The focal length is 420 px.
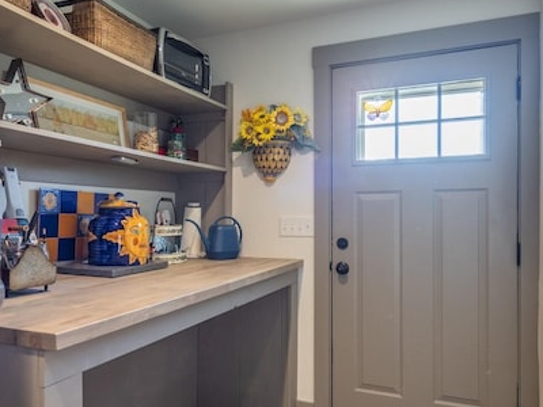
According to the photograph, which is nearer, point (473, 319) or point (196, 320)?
point (196, 320)

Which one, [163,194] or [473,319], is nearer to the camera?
[473,319]

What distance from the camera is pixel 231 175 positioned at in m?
2.48

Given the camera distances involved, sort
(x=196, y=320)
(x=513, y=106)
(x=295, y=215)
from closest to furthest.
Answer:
(x=196, y=320), (x=513, y=106), (x=295, y=215)

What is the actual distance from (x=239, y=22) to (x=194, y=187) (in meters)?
0.96

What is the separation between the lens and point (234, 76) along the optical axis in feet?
8.23

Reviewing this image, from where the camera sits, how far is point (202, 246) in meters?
2.33

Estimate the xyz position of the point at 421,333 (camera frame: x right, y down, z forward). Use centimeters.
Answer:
(76, 66, 204)

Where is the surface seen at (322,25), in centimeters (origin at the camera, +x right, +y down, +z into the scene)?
(28, -96, 232)

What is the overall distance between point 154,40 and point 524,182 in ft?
5.95

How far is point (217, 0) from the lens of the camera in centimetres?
216

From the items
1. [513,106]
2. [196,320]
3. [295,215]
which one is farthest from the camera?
[295,215]

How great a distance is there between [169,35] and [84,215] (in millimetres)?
917

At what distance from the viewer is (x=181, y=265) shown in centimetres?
202

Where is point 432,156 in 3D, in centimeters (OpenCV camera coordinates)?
(80, -23, 207)

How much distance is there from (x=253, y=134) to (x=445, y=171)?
1.02m

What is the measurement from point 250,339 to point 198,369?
404 mm

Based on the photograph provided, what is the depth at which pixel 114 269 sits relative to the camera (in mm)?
1614

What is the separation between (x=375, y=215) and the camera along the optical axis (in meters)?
2.16

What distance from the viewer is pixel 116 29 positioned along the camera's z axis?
67.8 inches

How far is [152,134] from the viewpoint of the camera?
7.00 feet

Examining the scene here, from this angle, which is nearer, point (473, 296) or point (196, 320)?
point (196, 320)

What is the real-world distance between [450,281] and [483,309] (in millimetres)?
202
